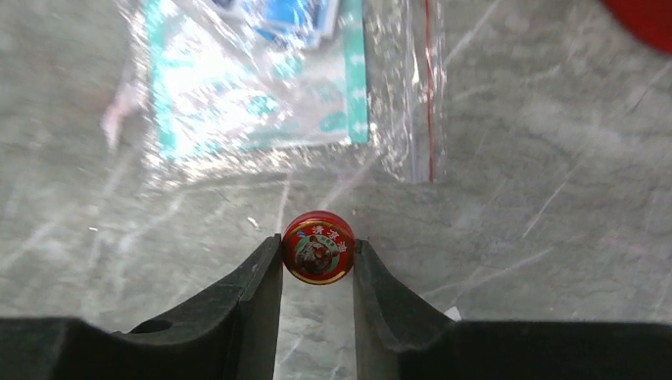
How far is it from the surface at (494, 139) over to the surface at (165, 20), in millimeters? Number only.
148
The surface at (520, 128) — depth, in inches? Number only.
7.3
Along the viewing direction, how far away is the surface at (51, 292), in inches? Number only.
7.9
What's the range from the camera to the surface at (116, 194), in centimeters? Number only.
19.2
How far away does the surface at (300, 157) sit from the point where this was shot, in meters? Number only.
0.187
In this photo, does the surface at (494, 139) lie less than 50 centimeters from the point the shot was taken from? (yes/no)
Yes
